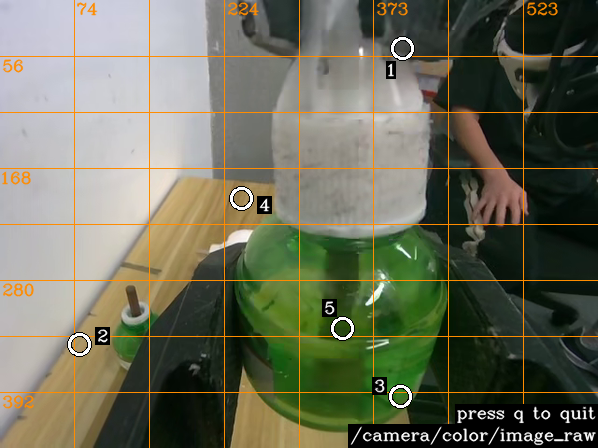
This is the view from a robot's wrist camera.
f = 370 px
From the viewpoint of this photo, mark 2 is 32cm away.
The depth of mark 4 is 56cm.
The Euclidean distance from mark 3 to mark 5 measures 2cm.
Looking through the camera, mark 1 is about 6cm away.
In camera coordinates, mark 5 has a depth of 6cm.
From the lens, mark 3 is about 7cm away.
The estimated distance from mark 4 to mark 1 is 51cm.
